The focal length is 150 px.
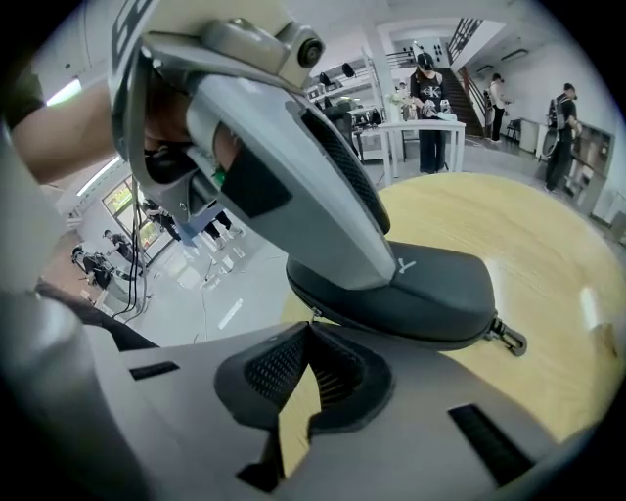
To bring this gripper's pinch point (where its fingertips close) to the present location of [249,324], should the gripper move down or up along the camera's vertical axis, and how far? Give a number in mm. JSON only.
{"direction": "down", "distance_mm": 501}

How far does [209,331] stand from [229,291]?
408 mm

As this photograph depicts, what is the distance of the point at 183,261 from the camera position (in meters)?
2.217

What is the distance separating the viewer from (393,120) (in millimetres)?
1162

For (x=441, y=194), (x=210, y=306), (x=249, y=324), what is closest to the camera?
(x=441, y=194)

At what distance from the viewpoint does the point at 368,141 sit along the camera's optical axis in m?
2.727

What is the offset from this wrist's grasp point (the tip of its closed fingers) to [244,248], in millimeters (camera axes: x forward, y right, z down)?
(1662, -834, -62)

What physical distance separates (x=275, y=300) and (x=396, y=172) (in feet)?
7.587

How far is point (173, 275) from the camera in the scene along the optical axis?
2.004m

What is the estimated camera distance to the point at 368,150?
2.858 m

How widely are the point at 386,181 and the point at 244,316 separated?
79.91 inches

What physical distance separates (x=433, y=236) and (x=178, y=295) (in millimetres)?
2462

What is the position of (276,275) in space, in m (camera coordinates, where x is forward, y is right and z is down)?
(1.247, -0.298, 0.231)

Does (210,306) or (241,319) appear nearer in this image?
(241,319)

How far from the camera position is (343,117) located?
4.680 feet

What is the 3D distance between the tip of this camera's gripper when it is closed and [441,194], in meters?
0.272

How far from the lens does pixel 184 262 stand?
217.0cm

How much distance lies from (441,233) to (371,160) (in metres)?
3.339

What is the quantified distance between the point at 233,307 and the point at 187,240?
72.4 centimetres

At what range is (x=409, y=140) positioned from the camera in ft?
7.666

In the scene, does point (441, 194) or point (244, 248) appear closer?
point (441, 194)

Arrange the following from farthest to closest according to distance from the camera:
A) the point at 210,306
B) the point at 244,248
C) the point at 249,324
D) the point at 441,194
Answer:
the point at 244,248
the point at 210,306
the point at 249,324
the point at 441,194

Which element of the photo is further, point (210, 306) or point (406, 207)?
point (210, 306)

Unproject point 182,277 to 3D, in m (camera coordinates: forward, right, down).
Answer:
(1.834, -1.975, 0.442)

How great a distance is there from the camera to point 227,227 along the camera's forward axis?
218.7 cm

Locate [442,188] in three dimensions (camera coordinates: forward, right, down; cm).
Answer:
(19.5, 22.8, -10.5)

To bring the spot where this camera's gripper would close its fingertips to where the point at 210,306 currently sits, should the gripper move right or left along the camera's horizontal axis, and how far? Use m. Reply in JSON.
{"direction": "left", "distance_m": 0.959}
